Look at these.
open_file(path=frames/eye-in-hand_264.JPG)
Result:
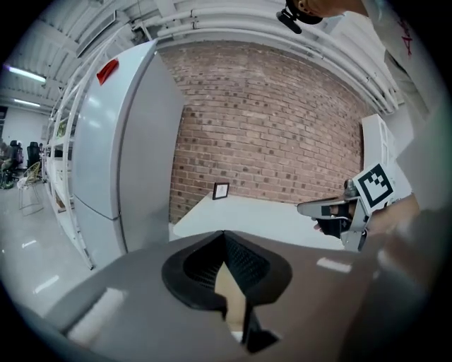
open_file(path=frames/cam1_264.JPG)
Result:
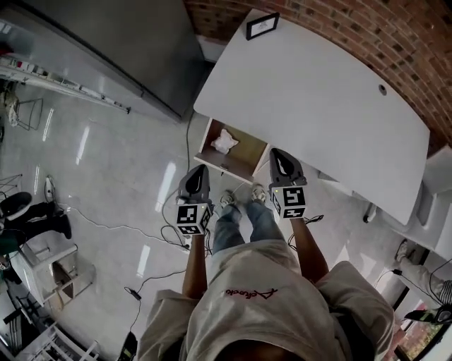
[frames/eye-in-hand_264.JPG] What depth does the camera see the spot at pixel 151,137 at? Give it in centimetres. 50.0 cm
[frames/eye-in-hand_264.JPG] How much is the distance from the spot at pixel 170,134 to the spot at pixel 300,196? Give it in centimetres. 119.9 cm
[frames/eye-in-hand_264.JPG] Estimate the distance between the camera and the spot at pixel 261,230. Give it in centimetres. 37.9 cm
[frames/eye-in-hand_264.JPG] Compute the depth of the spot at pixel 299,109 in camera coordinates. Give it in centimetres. 77.8 cm
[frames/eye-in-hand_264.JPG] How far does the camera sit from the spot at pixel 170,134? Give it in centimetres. 68.1 cm
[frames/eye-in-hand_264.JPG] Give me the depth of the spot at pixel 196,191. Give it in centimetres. 89.1 cm
